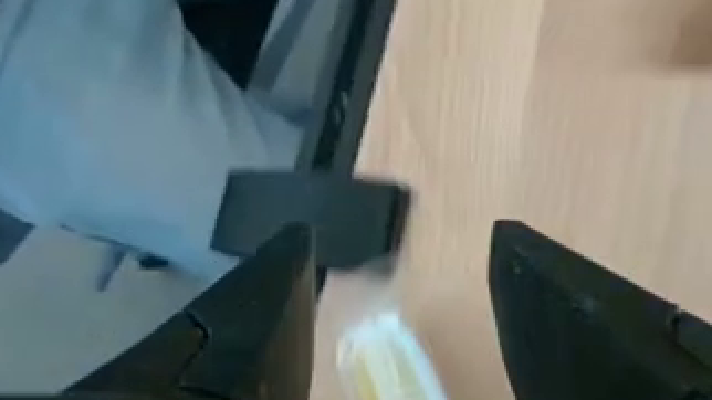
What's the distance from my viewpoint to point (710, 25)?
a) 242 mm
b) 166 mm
b)
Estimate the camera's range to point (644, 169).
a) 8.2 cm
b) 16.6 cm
b)
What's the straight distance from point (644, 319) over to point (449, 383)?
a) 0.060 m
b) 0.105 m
b)
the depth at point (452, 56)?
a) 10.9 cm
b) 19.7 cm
b)
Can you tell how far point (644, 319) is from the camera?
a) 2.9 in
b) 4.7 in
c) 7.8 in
a)
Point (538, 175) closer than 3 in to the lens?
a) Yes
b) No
b)
